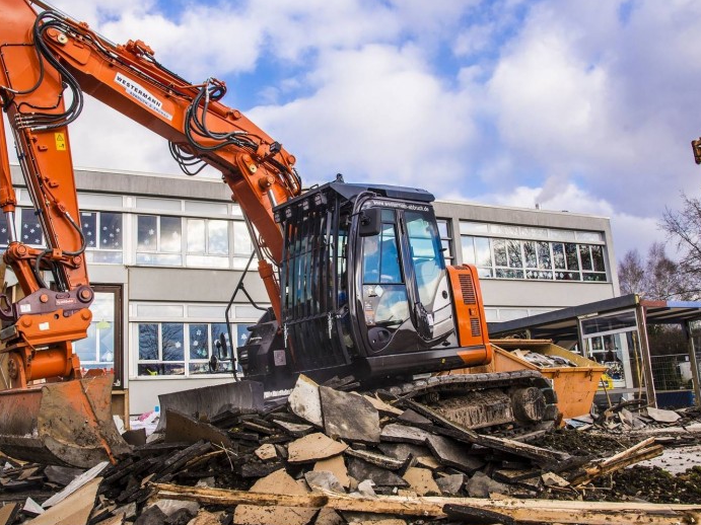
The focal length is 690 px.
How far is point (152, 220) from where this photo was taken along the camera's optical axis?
2276 centimetres

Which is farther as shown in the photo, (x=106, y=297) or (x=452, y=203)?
(x=452, y=203)

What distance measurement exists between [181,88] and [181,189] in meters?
14.5

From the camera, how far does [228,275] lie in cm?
2313

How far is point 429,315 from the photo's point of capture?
8.46 metres

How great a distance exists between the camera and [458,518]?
4416mm

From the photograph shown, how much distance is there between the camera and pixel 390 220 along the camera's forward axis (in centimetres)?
838

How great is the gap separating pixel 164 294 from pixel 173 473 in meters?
17.1

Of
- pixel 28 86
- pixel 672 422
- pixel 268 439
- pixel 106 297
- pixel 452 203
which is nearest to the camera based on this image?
pixel 268 439

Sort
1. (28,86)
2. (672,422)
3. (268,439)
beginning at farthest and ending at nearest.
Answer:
(672,422), (28,86), (268,439)

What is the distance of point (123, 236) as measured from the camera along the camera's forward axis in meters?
22.2

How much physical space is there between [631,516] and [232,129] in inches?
279

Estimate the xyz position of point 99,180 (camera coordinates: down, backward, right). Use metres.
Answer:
(-2.66, -22.11, -8.16)

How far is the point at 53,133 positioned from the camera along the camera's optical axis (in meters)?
7.69

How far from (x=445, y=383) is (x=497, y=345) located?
20.0 ft

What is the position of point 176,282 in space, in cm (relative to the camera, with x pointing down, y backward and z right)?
(64, -2219, -568)

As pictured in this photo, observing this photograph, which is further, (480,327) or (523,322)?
(523,322)

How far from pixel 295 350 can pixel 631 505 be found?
15.6 feet

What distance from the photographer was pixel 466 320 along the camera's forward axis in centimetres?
889

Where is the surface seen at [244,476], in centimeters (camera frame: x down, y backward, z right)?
(170, -541, -84)

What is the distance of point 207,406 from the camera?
7.83 meters

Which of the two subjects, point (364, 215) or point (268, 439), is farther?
point (364, 215)

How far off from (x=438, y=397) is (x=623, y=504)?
3.51m
